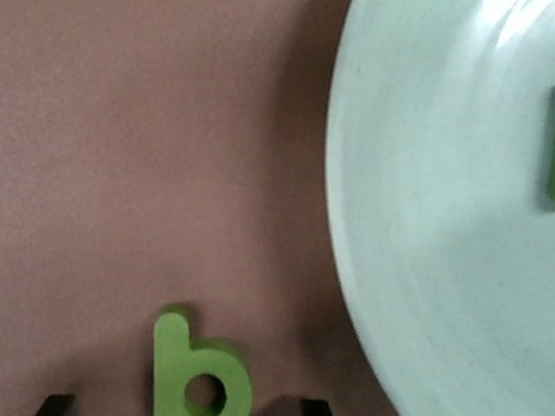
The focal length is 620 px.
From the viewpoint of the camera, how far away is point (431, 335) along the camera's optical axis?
15.0 cm

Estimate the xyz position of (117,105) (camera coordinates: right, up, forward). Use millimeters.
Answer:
(-38, 24, 146)

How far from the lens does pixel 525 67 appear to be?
0.15 metres

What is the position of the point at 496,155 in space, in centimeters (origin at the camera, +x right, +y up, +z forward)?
(5.2, 1.3, 15.2)

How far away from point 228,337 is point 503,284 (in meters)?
0.07

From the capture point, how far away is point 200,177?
5.91 inches

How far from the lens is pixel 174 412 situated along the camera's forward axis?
149mm

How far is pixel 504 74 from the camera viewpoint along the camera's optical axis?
15.0 centimetres

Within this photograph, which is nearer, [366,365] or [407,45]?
[407,45]

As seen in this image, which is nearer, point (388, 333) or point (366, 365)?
point (388, 333)

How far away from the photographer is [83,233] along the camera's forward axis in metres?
0.15

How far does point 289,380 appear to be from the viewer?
0.523 feet

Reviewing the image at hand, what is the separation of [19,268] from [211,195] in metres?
0.05

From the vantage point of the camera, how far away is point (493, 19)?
147mm

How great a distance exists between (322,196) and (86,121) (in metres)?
0.06

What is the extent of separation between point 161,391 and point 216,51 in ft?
0.27

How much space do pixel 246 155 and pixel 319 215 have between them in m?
0.02

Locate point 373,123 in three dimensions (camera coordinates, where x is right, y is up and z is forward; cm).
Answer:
(2.1, 1.8, 13.8)

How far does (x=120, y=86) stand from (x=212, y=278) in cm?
5.2

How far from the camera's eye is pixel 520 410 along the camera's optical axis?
0.510ft
